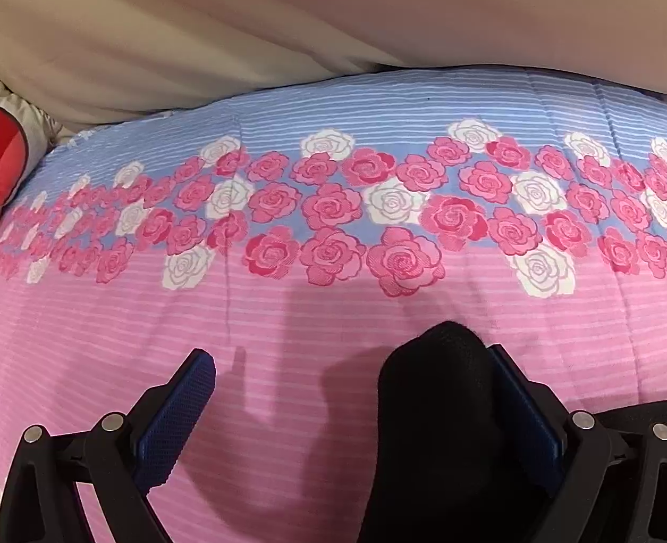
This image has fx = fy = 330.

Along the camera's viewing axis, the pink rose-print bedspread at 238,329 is 151 millimeters out.
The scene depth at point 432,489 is 84 millimeters.
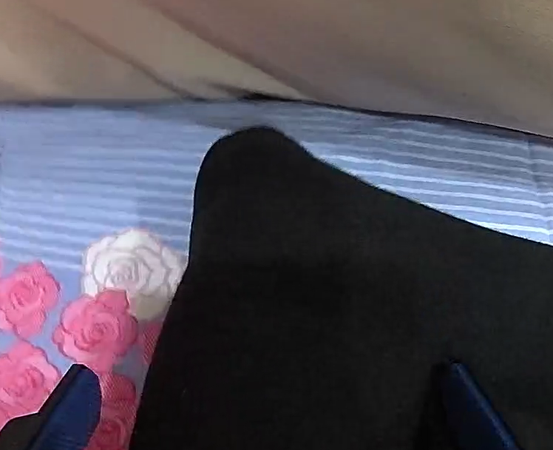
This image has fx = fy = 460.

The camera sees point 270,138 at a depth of 163 millimeters.
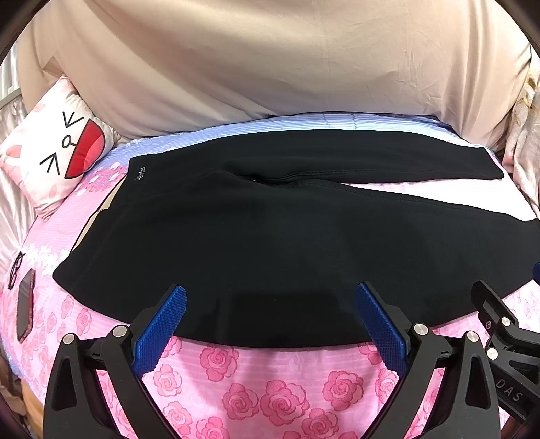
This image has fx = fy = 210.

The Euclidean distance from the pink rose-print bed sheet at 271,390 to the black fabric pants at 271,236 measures 151 millimeters.
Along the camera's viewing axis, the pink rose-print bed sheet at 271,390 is 128 millimeters out.
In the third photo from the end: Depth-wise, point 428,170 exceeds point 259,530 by 90 millimeters.
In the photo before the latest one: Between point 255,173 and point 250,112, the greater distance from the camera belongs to point 250,112.
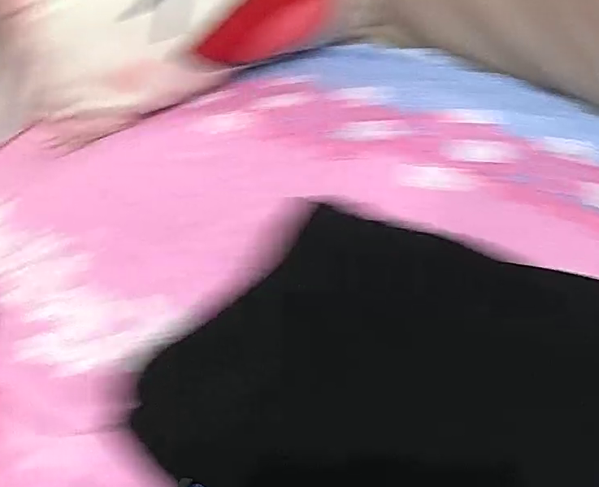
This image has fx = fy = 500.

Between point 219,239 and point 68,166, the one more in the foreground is point 219,239.
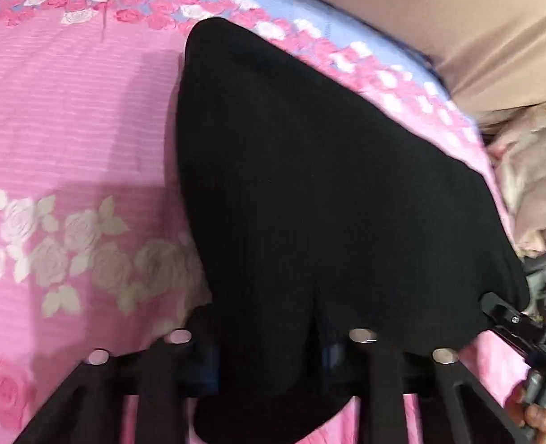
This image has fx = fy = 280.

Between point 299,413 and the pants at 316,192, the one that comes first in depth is point 299,413.
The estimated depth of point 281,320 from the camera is 105 millimeters.
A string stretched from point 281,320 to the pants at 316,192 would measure 69 millimeters.
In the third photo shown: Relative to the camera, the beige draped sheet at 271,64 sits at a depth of 341 millimeters.
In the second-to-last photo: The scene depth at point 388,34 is 549 millimeters.
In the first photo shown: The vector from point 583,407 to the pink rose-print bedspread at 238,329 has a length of 162 millimeters.
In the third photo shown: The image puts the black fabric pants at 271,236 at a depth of 224 millimeters.
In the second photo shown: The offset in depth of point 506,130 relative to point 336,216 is 79 millimeters.
